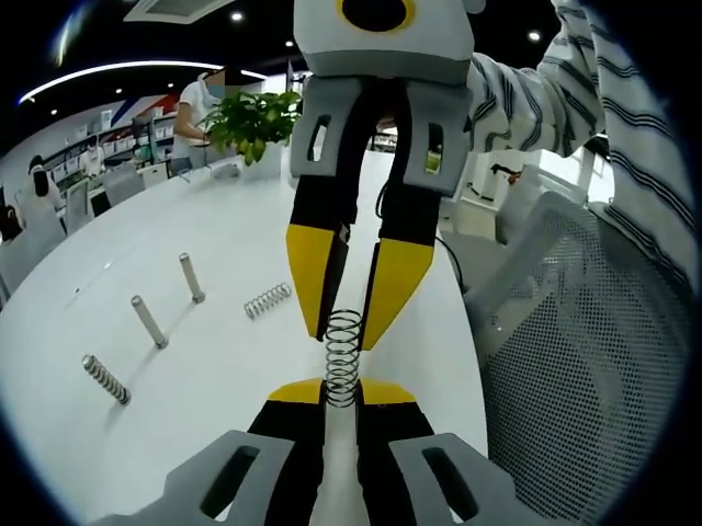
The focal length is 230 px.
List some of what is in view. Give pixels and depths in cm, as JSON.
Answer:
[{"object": "loose spring", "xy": [265, 301], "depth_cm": 22.6}]

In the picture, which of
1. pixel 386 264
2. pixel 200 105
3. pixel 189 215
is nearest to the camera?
pixel 386 264

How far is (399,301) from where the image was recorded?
0.09 m

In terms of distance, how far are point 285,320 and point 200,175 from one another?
102.3 centimetres

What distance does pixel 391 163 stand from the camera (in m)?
1.14

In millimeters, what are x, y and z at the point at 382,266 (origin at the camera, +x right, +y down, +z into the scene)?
(13, -2, 85)

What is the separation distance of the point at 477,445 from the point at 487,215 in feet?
4.51

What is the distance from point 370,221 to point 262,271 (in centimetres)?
22.9

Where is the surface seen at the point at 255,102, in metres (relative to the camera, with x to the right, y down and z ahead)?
(-0.284, -0.537, 0.543)

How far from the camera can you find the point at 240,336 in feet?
0.63

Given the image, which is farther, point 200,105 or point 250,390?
point 200,105

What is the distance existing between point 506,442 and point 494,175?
174.21 inches

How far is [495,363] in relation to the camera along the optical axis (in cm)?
20.1

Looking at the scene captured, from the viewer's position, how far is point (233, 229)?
0.38 m

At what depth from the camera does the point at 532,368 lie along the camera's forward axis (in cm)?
15.3

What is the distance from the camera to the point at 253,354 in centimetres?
18.0

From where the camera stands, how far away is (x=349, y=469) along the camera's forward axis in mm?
109

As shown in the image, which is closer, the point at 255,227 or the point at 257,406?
the point at 257,406
